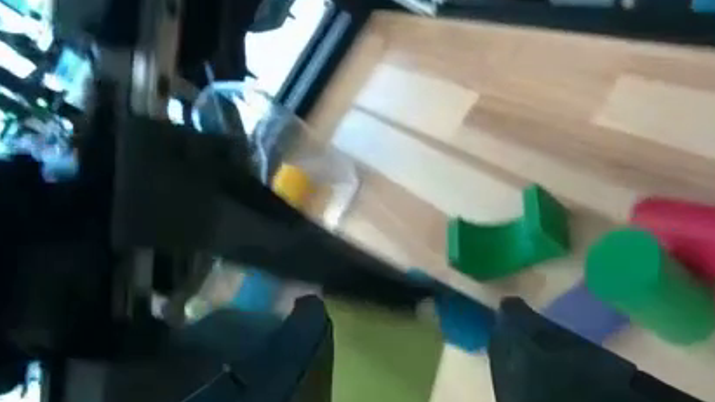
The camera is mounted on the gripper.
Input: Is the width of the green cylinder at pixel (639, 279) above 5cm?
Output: Nope.
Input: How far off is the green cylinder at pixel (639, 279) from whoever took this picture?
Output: Around 19.9cm.
